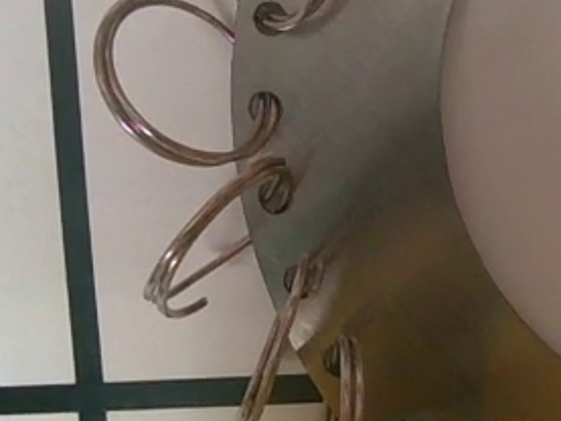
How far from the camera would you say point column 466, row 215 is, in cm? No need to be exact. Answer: ~10 centimetres
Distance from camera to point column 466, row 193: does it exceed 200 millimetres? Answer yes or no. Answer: no
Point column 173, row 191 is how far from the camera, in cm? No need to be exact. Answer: ~11 centimetres
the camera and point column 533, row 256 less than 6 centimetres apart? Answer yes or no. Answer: no
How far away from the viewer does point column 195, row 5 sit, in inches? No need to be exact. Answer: ~4 inches
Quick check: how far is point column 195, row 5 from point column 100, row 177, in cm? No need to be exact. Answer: ~3 centimetres
